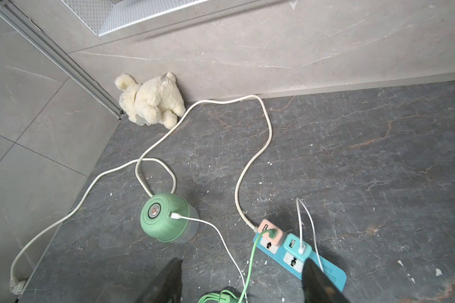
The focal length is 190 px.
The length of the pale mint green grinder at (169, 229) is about 12.0 cm.
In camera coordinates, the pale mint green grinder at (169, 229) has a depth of 34.3 cm.
